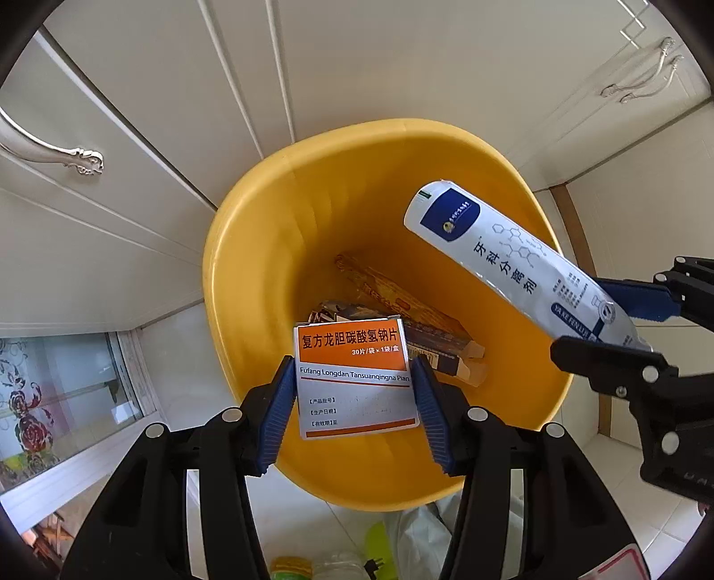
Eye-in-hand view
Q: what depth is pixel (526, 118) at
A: 19.4 cm.
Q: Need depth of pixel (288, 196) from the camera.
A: 16.1 cm.
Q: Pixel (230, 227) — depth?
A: 13.1 cm.
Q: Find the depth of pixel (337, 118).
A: 15.3 cm.
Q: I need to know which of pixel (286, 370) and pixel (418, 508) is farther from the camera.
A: Pixel (418, 508).
